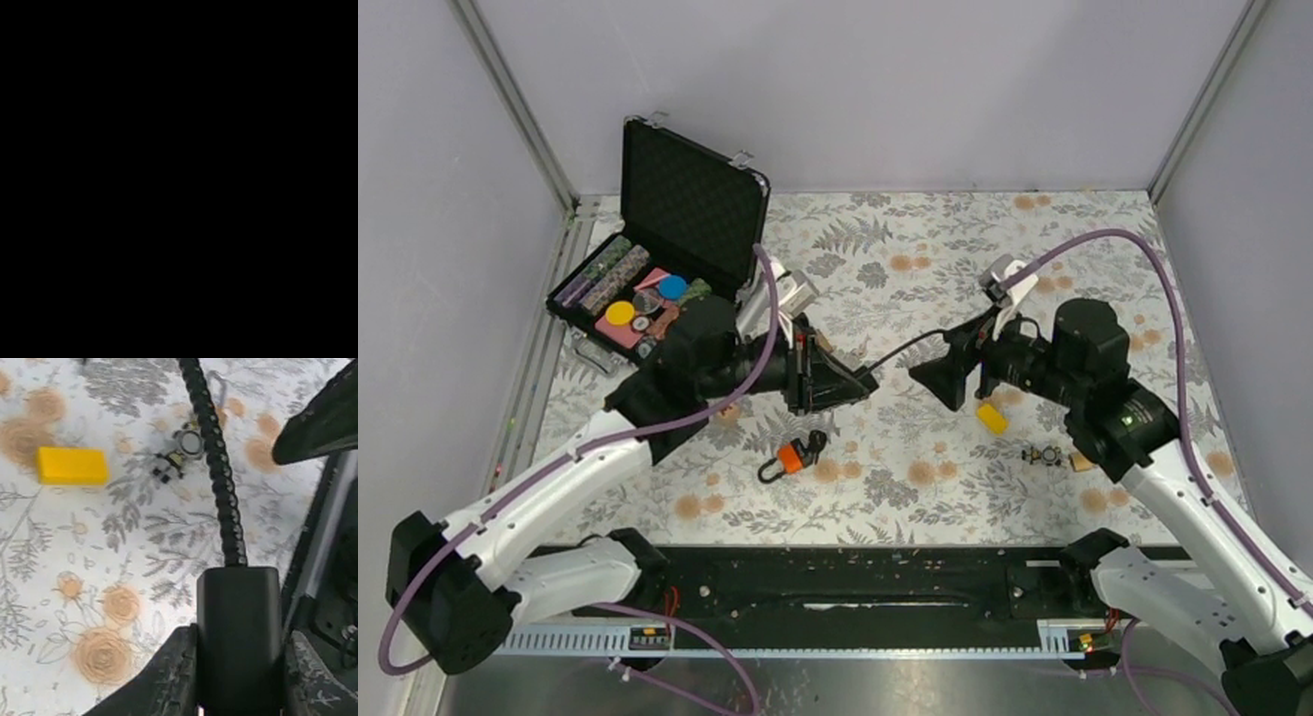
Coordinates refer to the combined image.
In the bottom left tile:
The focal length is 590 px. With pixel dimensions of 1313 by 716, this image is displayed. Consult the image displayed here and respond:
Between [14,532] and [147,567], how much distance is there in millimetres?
98

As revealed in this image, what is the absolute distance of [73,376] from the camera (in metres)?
0.510

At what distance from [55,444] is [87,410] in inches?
1.92

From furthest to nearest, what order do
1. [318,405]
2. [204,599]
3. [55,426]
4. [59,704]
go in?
1. [55,426]
2. [59,704]
3. [318,405]
4. [204,599]

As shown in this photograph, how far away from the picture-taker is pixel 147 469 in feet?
1.631

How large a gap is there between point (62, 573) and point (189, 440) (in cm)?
16.1

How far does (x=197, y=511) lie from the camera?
19.68 inches

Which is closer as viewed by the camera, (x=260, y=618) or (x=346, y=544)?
(x=260, y=618)

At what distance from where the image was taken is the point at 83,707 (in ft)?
1.270

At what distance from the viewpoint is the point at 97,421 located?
0.498m

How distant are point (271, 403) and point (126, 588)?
0.903ft

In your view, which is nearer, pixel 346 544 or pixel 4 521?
pixel 4 521

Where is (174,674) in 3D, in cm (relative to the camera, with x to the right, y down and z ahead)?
(-0.1, 2.6, 10.9)

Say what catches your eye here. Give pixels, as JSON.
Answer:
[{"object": "cable lock", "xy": [238, 645]}]

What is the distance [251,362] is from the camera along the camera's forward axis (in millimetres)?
618

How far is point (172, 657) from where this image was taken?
0.120 m

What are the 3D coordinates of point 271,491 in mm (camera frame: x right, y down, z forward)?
(87, -43, 549)

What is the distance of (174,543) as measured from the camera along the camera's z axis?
0.476 metres
